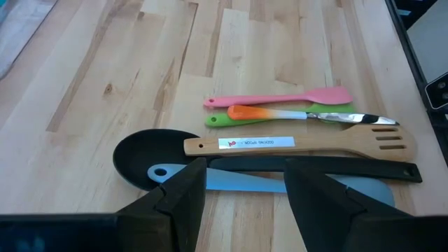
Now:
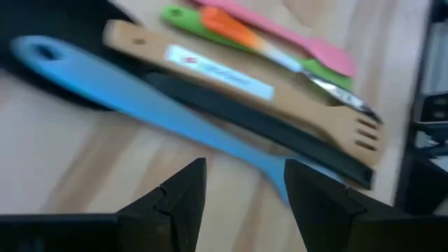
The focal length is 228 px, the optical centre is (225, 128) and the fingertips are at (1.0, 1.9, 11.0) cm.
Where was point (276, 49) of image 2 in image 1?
[283, 110]
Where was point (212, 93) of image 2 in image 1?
[253, 157]
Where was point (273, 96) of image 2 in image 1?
[295, 142]
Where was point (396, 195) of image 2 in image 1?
out of view
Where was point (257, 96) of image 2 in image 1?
[283, 146]
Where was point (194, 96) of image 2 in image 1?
[243, 163]
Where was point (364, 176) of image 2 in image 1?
[407, 172]
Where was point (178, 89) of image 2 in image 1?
[231, 163]
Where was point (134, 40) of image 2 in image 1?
[198, 146]
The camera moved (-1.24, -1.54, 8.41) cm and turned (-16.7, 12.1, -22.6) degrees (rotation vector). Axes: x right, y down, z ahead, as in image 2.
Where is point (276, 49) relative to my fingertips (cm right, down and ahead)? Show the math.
Same point in image 1: (283, 110)
Lens distortion: small
With the camera's turn undone = (283, 110) rotated by (16.7, -12.1, 22.6) degrees = (252, 58)
Parallax in x = 252 - 276 = -24 px
Pixels from centre = 252 - 225 = 27 px
Depth = (focal length * move right - pixels from centre * move ahead) / parallax = (228 * (-1.24) - 27 * 8.41) / (-24) = (-282.72 - 227.07) / (-24) = -509.79 / (-24) = 21.2 cm
Right of the camera = (x - centre x) * depth / focal length = (276 - 225) * 21.2 / 228 = 4.7 cm
Down from the camera = (y - centre y) * depth / focal length = (49 - 128) * 21.2 / 228 = -7.3 cm
From the fingertips = (right, down, depth) - fingertips = (4.7, -7.3, 21.2) - (1.0, 1.9, 11.0) = (3.7, -9.2, 10.2) cm
Would closing now pinch that exact spot? no
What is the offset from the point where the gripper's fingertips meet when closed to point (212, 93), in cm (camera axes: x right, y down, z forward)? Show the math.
Same point in image 1: (253, 157)
Lens distortion: small
With the camera's turn undone = (253, 157) rotated by (16.7, -12.1, 22.6) degrees = (205, 91)
Parallax in x = 205 - 212 = -7 px, too small to triangulate
Estimated depth ~ 17.4 cm
Right of the camera = (x - centre x) * depth / focal length = (212 - 225) * 17.4 / 228 = -1.0 cm
Down from the camera = (y - centre y) * depth / focal length = (93 - 128) * 17.4 / 228 = -2.7 cm
From the fingertips = (right, down, depth) - fingertips = (-1.0, -2.7, 17.4) - (1.0, 1.9, 11.0) = (-2.0, -4.6, 6.4) cm
Would closing now pinch that exact spot? no
